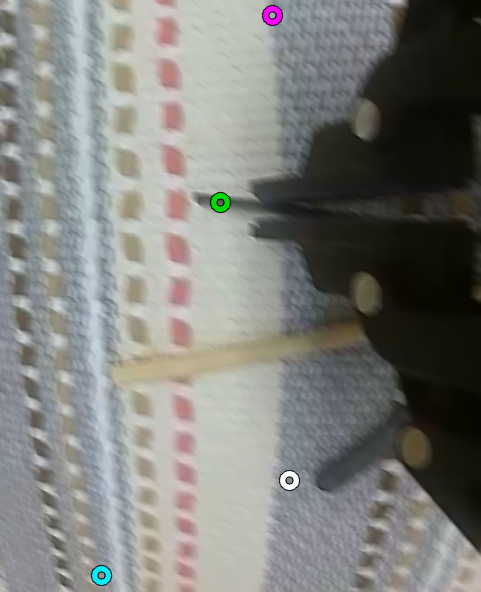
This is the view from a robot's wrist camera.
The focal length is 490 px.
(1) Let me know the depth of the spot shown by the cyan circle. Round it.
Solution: Roughly 18 centimetres
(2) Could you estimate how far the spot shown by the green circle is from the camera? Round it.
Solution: Roughly 14 centimetres
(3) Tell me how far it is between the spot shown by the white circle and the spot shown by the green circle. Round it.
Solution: Roughly 9 centimetres
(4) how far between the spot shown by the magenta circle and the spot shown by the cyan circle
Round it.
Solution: Roughly 22 centimetres
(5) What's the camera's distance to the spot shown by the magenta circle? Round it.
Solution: Roughly 12 centimetres
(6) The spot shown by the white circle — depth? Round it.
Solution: Roughly 16 centimetres
